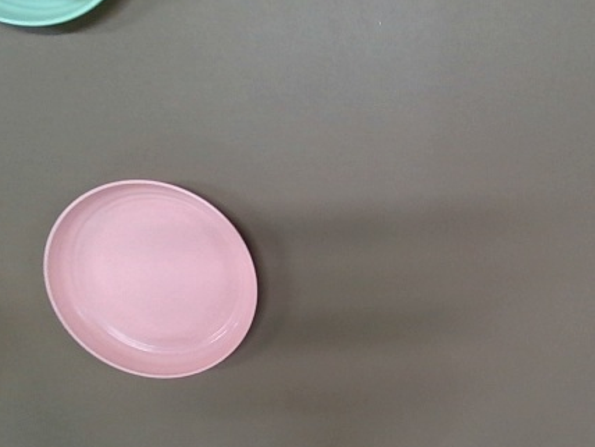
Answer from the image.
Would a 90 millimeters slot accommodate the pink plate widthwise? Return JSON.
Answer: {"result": false}
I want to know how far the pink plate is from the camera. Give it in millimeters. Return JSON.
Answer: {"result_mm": 529}
